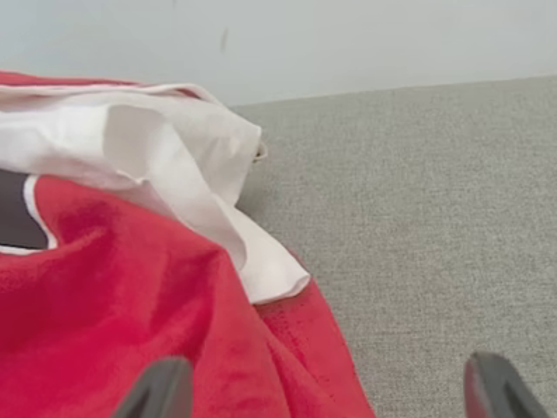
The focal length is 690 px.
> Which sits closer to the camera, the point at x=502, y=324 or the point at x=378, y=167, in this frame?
The point at x=502, y=324
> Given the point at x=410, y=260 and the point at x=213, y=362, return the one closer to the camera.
The point at x=213, y=362
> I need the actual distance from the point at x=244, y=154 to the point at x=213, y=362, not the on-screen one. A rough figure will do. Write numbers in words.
Thirteen centimetres
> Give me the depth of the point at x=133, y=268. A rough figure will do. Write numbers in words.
Twenty centimetres
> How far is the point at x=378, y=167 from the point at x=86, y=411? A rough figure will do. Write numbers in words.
Twenty centimetres
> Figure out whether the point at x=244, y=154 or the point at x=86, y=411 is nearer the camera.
The point at x=86, y=411
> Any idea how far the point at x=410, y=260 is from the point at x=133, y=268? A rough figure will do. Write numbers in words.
Twelve centimetres
